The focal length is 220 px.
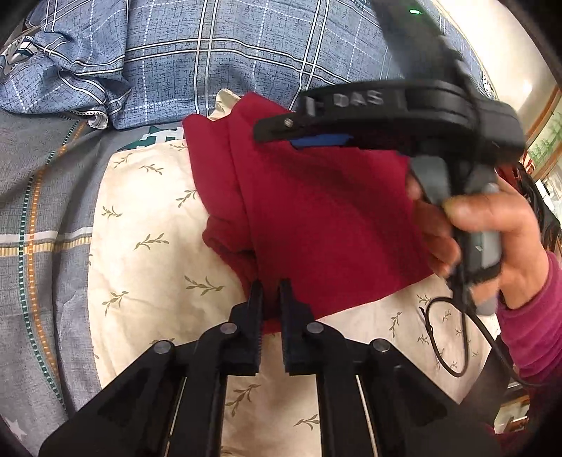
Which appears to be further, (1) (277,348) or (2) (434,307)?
(2) (434,307)

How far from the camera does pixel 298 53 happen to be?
0.220 m

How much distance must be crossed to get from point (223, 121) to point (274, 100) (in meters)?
0.128

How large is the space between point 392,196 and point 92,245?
0.286 meters

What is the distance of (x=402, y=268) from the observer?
0.543ft

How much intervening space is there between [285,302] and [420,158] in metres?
0.108

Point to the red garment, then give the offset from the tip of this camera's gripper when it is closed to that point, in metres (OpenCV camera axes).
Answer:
(316, 218), offset (0.032, -0.042, 0.015)

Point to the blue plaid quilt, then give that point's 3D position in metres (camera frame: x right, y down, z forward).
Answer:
(245, 52), at (-0.031, -0.221, 0.202)

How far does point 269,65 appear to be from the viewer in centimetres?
22.1

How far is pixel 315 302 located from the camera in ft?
0.429

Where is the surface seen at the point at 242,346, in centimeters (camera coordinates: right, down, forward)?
(-1.0, 4.4, 7.3)

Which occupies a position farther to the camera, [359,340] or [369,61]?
[369,61]

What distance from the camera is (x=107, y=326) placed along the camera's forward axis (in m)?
0.098

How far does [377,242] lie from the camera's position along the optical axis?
163 millimetres

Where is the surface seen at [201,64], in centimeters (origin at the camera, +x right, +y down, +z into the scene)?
(-8.3, -20.1, 19.6)

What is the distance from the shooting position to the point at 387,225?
177mm

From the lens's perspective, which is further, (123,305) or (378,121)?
(123,305)

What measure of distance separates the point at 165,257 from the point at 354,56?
36.5cm

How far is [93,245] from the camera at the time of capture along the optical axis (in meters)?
0.125
